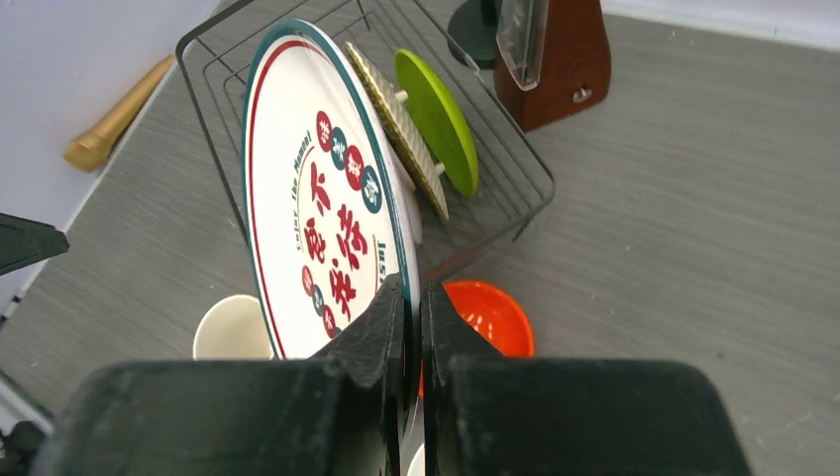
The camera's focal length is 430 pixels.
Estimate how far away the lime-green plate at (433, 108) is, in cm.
37.2
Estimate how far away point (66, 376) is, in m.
0.518
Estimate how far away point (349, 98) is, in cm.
15.0
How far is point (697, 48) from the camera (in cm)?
45.7
